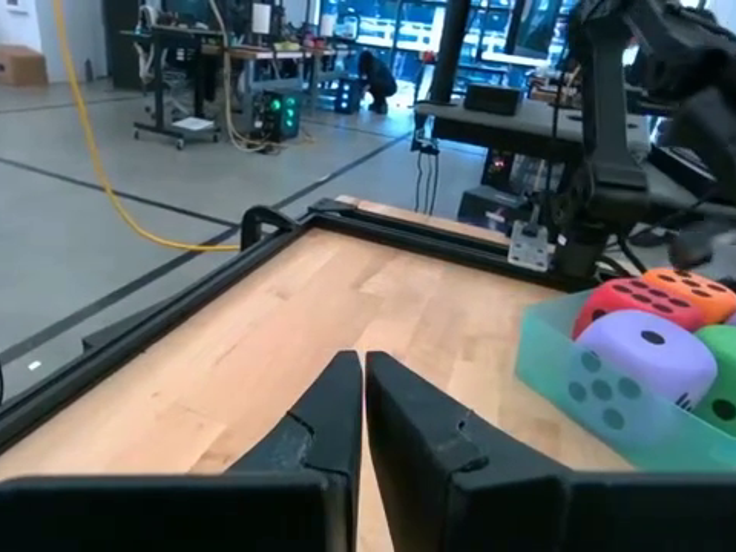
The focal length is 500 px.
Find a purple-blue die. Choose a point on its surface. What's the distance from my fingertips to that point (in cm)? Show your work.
Where the fingertips would meet: at (361, 367), depth ~ 11.0 cm
Purple-blue die: at (643, 370), depth ~ 35.8 cm
Forward = object depth - fingertip depth = 35.8 - 11.0 = 24.8 cm
Right of the fingertips ~ 22.8 cm
Down from the fingertips ~ 4.6 cm
Straight-line distance = sqrt(forward**2 + right**2 + down**2) = sqrt(24.8**2 + 22.8**2 + 4.6**2) = 34.0 cm
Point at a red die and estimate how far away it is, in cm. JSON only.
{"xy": [623, 293], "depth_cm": 43.4}
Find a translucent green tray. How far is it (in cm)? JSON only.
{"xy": [670, 442], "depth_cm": 34.9}
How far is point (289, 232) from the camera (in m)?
0.681
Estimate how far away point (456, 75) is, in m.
1.085
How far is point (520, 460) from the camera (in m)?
0.060
